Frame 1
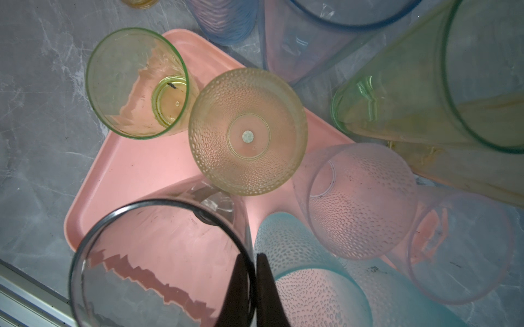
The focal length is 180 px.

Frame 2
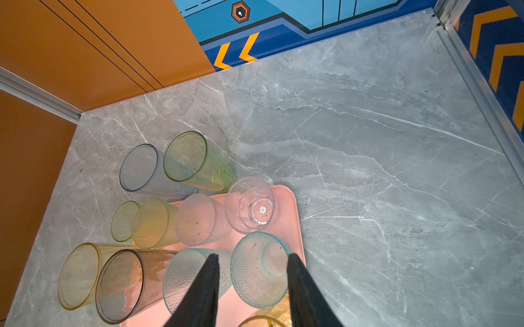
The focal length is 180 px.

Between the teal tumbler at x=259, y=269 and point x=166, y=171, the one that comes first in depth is the teal tumbler at x=259, y=269.
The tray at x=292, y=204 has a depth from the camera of 35.0 cm.
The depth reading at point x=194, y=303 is 6.5 cm.
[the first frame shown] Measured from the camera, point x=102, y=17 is 20.2 cm away.
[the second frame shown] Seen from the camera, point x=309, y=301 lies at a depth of 6.5 cm.
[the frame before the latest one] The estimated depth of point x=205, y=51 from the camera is 20.3 cm.
